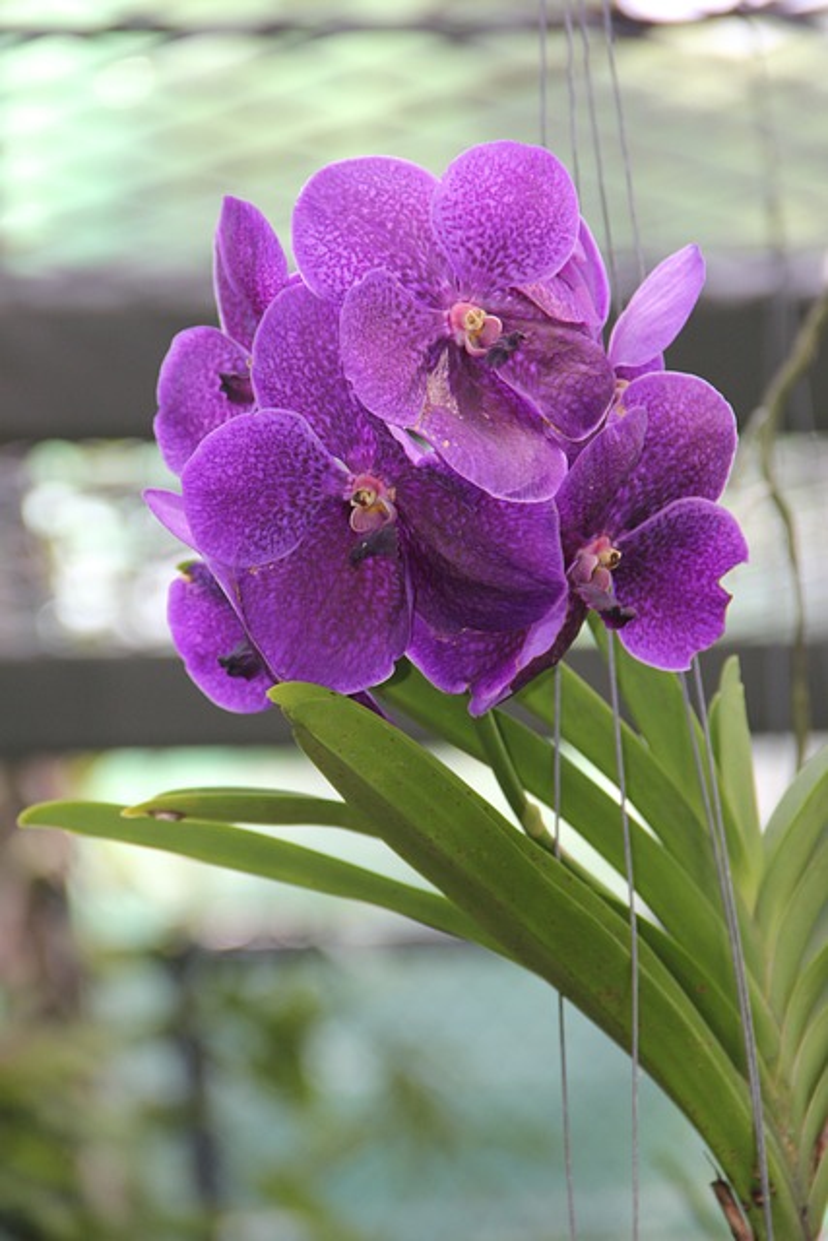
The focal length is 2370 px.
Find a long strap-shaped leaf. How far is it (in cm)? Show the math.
Position in the image: (536, 916)
Endpoints: (295, 683), (799, 1218)
Size in pixels = √((799 - 295)² + (1218 - 683)²) = 735 px
True size ≈ 20.7 cm
Distance from the camera = focal length · true size / size in pixels = 2370 · 20.7 / 735 = 66.7 cm
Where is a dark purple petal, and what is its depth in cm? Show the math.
Position in the image: (328, 609)
Endpoints: (276, 561), (390, 671)
Size in pixels = √((390 - 276)² + (671 - 561)²) = 158 px
True size ≈ 4.3 cm
Distance from the camera = focal length · true size / size in pixels = 2370 · 4.3 / 158 = 64.5 cm
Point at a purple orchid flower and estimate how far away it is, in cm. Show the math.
Position in the image: (350, 522)
Endpoints: (222, 425), (505, 631)
Size in pixels = √((505 - 222)² + (631 - 425)²) = 350 px
True size ≈ 9.4 cm
Distance from the camera = focal length · true size / size in pixels = 2370 · 9.4 / 350 = 63.7 cm
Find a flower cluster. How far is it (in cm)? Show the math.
Position in the image: (439, 439)
Endpoints: (165, 456), (730, 421)
Size in pixels = √((730 - 165)² + (456 - 421)²) = 566 px
True size ≈ 15.3 cm
Distance from the camera = focal length · true size / size in pixels = 2370 · 15.3 / 566 = 64.1 cm
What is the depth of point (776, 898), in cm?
76.7
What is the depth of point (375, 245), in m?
0.639
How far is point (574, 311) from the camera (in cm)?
65.7
